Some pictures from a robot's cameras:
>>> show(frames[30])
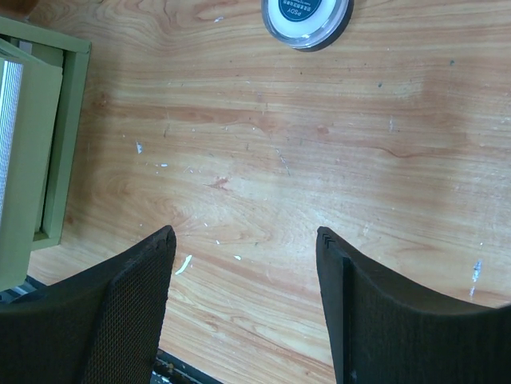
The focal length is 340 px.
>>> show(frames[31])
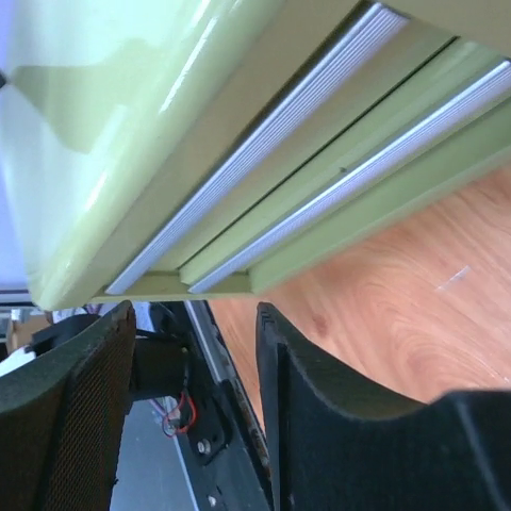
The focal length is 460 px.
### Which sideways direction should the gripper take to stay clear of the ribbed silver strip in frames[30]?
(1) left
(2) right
2

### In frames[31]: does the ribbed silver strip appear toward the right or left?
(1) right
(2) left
1

